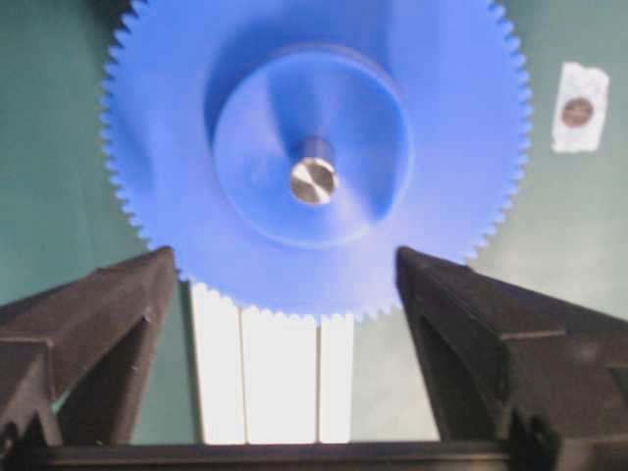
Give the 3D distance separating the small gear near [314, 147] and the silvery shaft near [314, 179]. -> The direct distance between the small gear near [314, 147] and the silvery shaft near [314, 179] works out to 9 mm.
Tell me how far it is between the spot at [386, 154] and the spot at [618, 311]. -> Going straight from the spot at [386, 154] to the spot at [618, 311] covers 158 mm.
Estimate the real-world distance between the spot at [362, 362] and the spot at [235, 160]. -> The direct distance between the spot at [362, 362] and the spot at [235, 160] works out to 139 mm.
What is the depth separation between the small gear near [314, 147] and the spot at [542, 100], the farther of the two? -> Taking the small gear near [314, 147] as the reference, the spot at [542, 100] is farther away by 66 mm.
